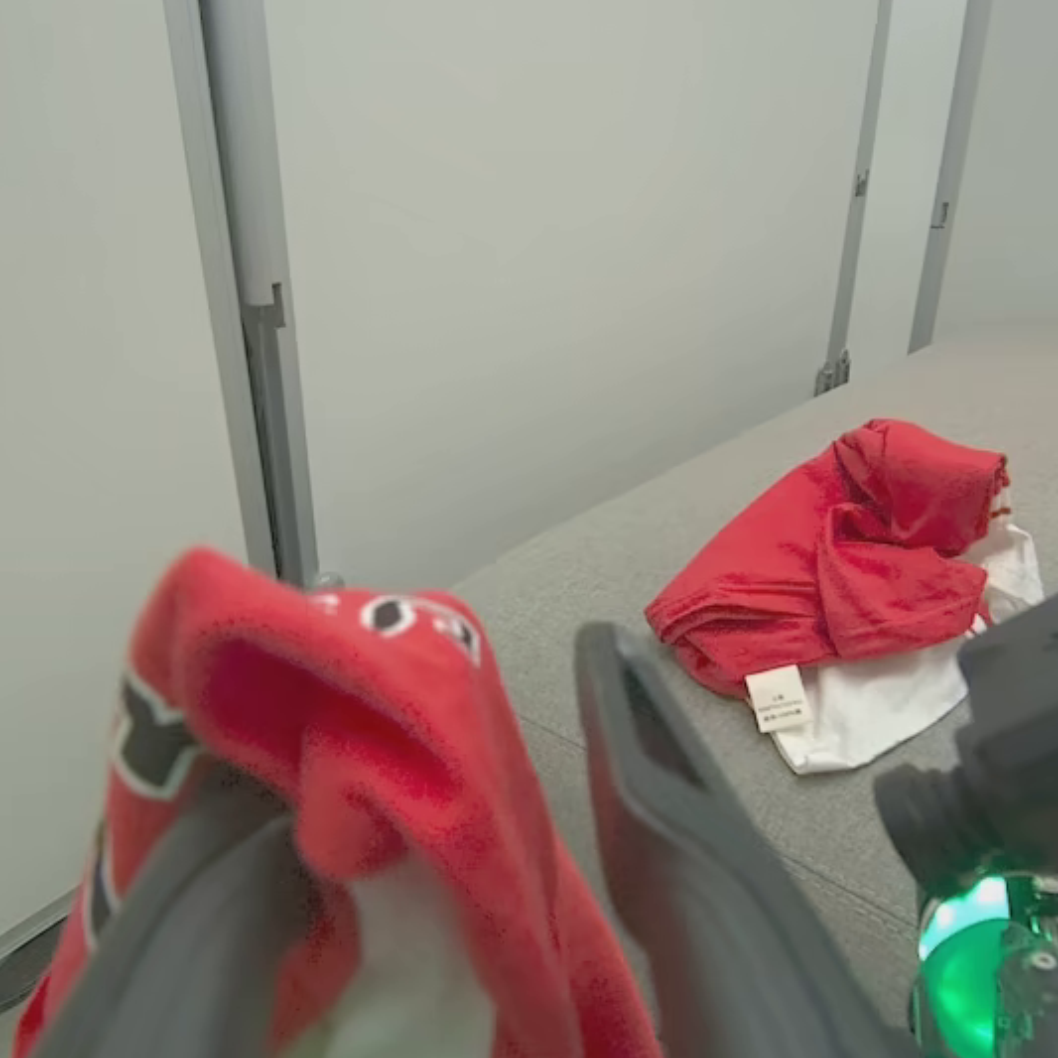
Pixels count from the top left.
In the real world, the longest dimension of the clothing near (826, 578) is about 17.8 centimetres.
